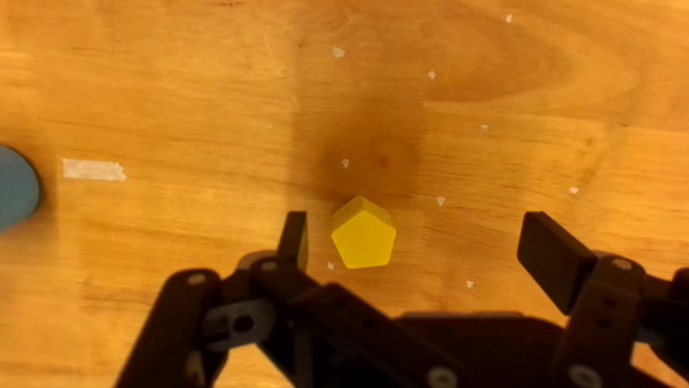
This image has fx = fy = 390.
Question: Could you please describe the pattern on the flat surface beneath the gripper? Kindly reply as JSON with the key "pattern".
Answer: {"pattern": "wood grain"}

Question: How far away from the viewer does pixel <452, 146> sit, in cm? Return JSON.
Answer: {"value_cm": 27.5}

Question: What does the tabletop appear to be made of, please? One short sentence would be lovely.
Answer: The tabletop appears to be made of wood.

Question: The cube at <366, 237> or pixel <565, 345>: which one is nearer the camera? Return JSON.
Answer: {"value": "pixel <565, 345>"}

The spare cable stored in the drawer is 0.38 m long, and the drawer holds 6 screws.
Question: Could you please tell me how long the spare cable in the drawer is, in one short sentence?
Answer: The spare cable is 0.38 m long.

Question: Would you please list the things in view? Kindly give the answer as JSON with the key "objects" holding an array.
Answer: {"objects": ["yellow pentagonal block", "black gripper", "blue-grey rounded object", "pale strip", "small pale specks", "tabletop"]}

